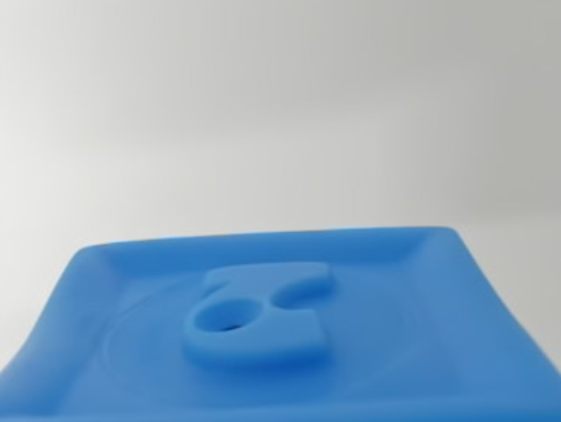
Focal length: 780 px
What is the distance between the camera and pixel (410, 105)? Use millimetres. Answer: approximately 198 millimetres
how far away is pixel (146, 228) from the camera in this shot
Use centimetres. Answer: approximately 20.7 centimetres
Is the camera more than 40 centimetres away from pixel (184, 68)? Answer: no
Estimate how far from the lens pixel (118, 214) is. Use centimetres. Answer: approximately 20.6 centimetres
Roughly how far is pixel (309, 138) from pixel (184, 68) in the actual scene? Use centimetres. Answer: approximately 3.6 centimetres
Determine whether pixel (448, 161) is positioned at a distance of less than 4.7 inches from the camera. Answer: no
